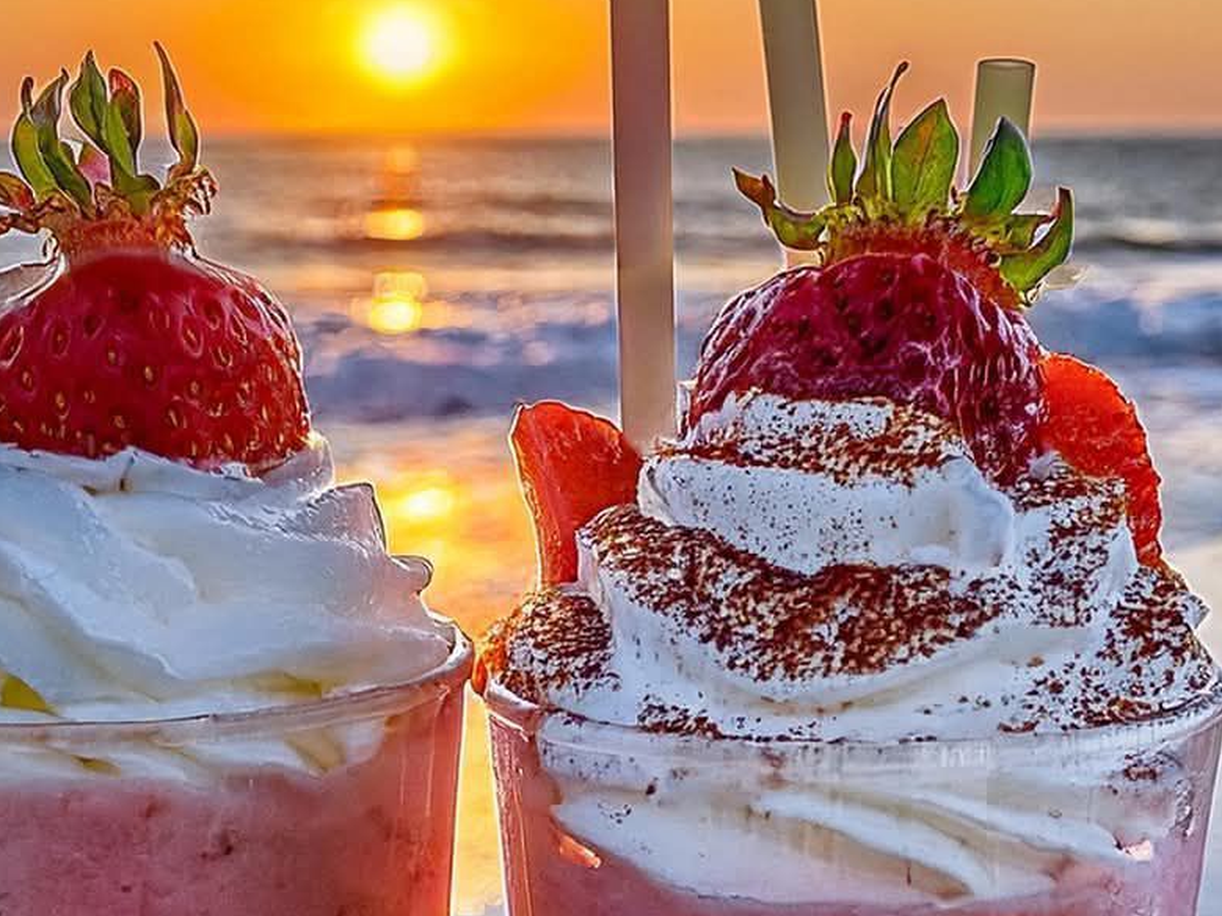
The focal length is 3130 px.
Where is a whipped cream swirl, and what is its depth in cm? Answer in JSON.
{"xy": [36, 563], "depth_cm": 36.5}
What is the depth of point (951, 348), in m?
0.376
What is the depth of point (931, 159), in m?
0.380
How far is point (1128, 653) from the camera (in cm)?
36.3
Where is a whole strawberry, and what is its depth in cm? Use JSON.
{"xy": [124, 297], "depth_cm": 37.5}
